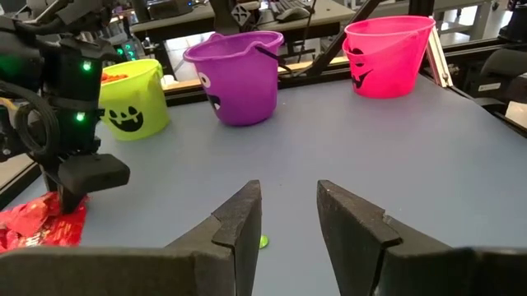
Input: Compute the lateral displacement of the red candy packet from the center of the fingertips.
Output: Left by 0.281 meters.
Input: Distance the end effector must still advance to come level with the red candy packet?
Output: ~0.164 meters.
